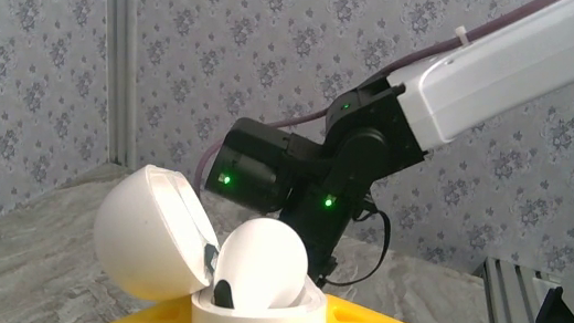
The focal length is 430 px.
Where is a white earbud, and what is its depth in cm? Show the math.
Position in the image: (262, 262)
Edges: (216, 265), (307, 265)
Span in the image = 307 − 216 = 91 px
True span ≈ 1.5 cm
Depth = focal length × true span ÷ span in the image = 430 × 1.5 ÷ 91 = 7.1 cm
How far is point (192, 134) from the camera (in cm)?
85.3
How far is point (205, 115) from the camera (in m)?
0.828
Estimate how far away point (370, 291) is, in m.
0.601
